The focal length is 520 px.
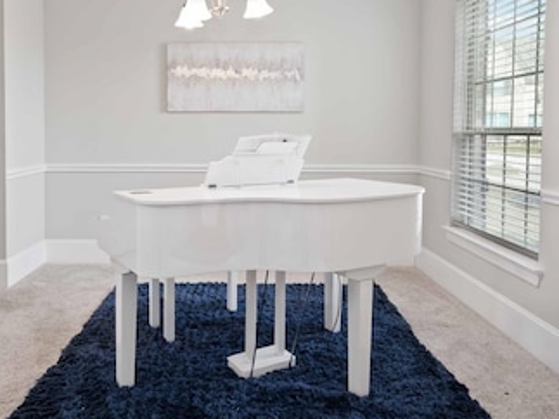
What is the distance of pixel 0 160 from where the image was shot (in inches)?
140

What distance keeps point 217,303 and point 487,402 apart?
5.39 feet

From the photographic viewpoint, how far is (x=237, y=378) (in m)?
2.46

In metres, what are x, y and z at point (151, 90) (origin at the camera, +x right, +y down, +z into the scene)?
(-1.10, -1.01, 4.28)

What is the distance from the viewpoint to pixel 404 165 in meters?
4.57

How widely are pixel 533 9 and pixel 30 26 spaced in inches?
138

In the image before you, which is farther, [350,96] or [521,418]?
[350,96]

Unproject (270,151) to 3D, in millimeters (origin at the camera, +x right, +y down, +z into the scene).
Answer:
(-47, -271, 2379)

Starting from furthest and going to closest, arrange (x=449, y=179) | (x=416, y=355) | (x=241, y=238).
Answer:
(x=449, y=179) > (x=416, y=355) > (x=241, y=238)

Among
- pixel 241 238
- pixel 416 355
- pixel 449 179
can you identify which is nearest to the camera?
pixel 241 238

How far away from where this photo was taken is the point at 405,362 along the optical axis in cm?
269

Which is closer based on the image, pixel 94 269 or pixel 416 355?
pixel 416 355

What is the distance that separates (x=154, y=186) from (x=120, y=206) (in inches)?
95.5

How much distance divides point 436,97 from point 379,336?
203 cm

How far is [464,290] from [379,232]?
177 centimetres

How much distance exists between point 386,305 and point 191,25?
7.11ft

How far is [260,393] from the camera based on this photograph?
91.8 inches

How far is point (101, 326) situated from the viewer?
299cm

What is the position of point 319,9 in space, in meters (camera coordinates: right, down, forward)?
(0.33, -1.69, 4.31)

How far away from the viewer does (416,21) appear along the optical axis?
4.39 metres

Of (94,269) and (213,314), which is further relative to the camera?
(94,269)

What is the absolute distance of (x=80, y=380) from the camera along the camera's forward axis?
2362 millimetres

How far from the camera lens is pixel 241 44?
4.24 metres
